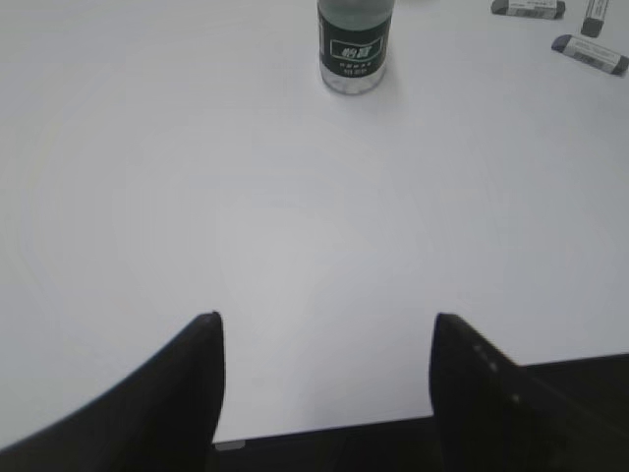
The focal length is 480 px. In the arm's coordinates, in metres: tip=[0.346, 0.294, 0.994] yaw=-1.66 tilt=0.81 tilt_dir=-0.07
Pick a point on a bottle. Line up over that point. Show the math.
Bottle: pixel (352, 25)
Going straight down, the gripper lands at: (327, 416)
Gap right in the image: about 0.020 m
Gap up in the image: about 0.267 m
Image right, in the arm's axes = (cos(yaw), sin(yaw)) = (cos(-1.66), sin(-1.66)) = (-0.089, -0.996)
Image up, in the arm's axes = (-sin(yaw), cos(yaw)) = (0.996, -0.089)
Move = gap right * image right + gap up * image up = 0.020 * (-0.089, -0.996) + 0.267 * (0.996, -0.089) = (0.264, -0.044) m
Target = tip + move = (0.346, 0.294) + (0.264, -0.044) = (0.610, 0.250) m
Distance to move = sqrt(0.264^2 + (-0.044)^2) = 0.268 m
Already lined up (within 0.02 m)? 0.268 >= 0.02, so no
